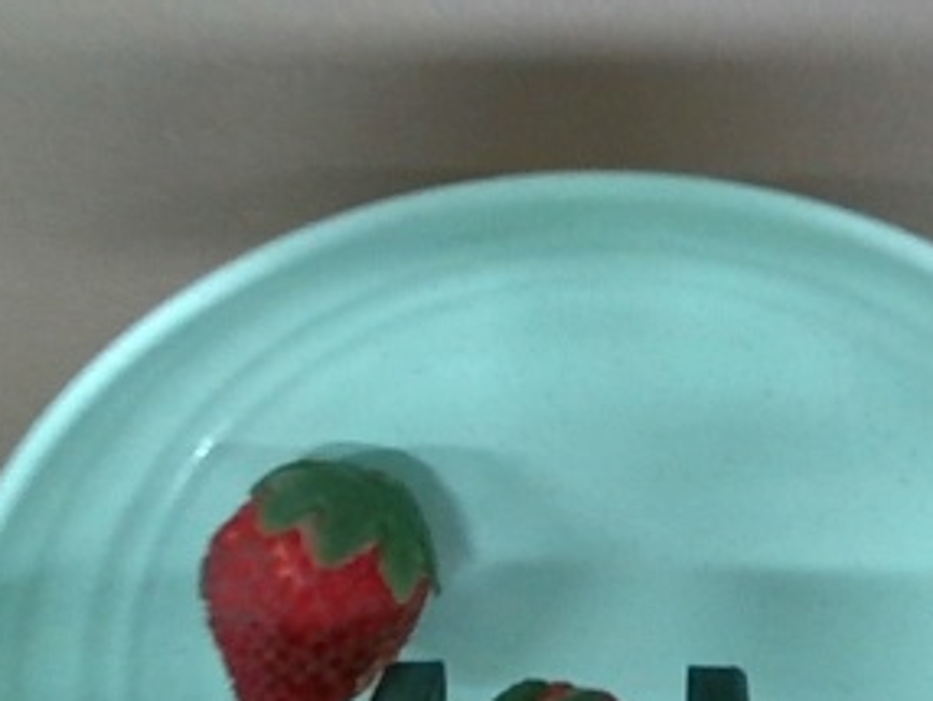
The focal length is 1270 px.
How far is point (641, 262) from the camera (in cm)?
17.9
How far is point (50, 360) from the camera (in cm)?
19.3
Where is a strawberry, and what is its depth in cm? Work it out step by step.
Location: (321, 565)
Edges: (229, 668), (407, 491)
Size in pixels = sqrt((407 - 229)^2 + (668 - 491)^2) = 251 px
True size ≈ 3.3 cm
Depth = focal length * true size / size in pixels = 1270 * 3.3 / 251 = 16.7 cm
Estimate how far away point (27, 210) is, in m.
0.19
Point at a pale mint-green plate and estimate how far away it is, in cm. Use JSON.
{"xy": [729, 425], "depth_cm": 18.9}
